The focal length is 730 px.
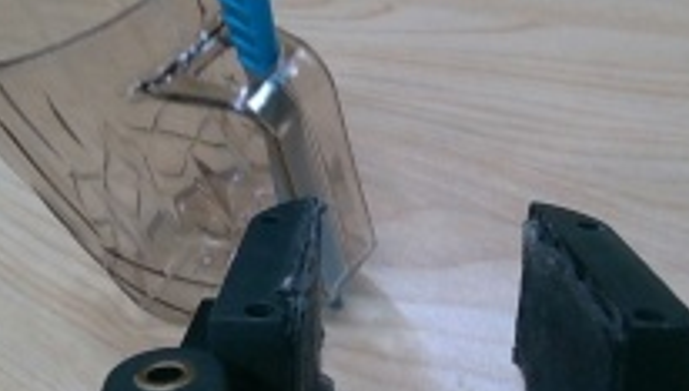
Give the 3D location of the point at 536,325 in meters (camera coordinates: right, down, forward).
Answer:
(0.027, 0.018, 0.100)

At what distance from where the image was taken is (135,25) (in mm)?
150

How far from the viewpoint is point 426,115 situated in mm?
258

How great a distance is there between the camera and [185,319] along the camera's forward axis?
0.22m

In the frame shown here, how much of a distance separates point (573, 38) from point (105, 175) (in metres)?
0.18

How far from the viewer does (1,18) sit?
0.20 meters

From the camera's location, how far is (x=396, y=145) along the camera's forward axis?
0.823ft

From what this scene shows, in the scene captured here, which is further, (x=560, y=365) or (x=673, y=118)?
(x=673, y=118)

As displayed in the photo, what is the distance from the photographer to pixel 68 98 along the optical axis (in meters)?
0.15

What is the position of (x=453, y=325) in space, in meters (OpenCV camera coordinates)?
(0.029, 0.035, 0.194)

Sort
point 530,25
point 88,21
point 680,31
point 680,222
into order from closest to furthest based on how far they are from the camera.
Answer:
point 680,222 < point 88,21 < point 680,31 < point 530,25

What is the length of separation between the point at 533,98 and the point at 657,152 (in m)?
0.05

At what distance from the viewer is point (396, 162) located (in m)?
0.24

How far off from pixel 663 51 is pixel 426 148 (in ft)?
0.29

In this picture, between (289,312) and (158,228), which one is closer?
(289,312)

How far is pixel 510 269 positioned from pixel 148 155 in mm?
102

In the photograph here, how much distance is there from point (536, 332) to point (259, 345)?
0.04 meters

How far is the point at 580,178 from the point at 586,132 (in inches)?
0.83

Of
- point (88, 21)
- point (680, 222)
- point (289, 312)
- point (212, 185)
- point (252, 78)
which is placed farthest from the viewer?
point (88, 21)

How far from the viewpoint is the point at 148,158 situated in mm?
168

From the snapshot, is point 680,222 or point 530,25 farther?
point 530,25

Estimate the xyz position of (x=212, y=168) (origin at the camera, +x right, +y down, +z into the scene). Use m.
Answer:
(-0.030, -0.006, 0.169)

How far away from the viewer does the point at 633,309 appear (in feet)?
0.25
